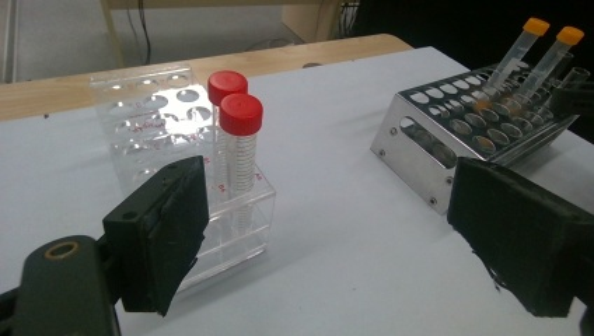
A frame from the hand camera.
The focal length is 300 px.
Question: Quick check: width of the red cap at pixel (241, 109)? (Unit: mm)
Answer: About 19 millimetres.

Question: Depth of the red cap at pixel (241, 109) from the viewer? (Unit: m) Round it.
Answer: About 0.14 metres.

